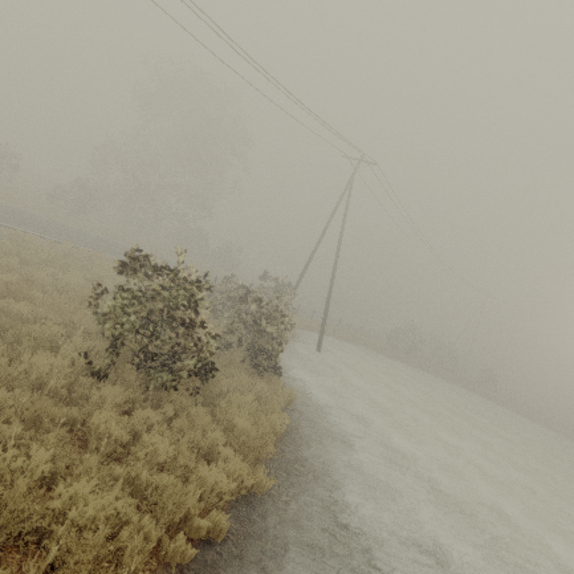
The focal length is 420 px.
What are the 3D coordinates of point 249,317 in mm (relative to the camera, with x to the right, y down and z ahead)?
(-1145, 919, 13929)

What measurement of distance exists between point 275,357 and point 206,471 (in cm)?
696

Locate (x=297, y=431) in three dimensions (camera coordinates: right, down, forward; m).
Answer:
(0.33, 3.73, 11.55)

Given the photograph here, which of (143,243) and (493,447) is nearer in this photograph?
(493,447)

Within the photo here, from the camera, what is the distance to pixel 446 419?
23.7 m

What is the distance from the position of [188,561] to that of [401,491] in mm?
6843

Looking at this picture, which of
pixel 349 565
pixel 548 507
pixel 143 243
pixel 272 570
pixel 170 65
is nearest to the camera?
pixel 272 570

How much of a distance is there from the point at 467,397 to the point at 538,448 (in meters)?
10.3

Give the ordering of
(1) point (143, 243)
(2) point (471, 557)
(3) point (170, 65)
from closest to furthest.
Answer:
(2) point (471, 557) → (1) point (143, 243) → (3) point (170, 65)

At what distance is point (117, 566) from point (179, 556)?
80 centimetres

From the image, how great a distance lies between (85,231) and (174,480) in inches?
1024

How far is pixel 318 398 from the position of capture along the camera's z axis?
15.8 meters

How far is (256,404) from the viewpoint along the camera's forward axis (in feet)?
33.7

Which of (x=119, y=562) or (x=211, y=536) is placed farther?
(x=211, y=536)

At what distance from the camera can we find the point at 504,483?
16.5 m

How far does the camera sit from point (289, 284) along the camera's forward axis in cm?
2423

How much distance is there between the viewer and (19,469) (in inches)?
215

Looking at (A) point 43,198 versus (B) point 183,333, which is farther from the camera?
(A) point 43,198

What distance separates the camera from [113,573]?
4997 millimetres
